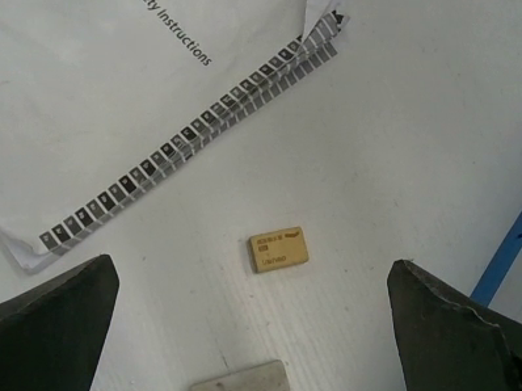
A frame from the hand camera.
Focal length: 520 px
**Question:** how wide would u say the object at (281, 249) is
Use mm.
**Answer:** Approximately 22 mm.

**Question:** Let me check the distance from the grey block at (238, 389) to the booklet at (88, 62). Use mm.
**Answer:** Approximately 220 mm.

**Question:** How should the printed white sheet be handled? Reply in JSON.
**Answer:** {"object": "printed white sheet", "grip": "gentle pinch at the edge", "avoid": "creasing or tearing"}

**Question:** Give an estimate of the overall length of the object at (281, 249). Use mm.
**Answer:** Approximately 34 mm.

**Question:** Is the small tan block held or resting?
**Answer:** The small tan block is resting on the white surface, not held.

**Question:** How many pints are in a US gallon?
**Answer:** There are 8 US pints in a US gallon.

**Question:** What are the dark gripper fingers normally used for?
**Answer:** Grasping and holding objects

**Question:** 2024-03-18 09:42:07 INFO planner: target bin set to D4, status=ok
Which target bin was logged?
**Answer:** D4

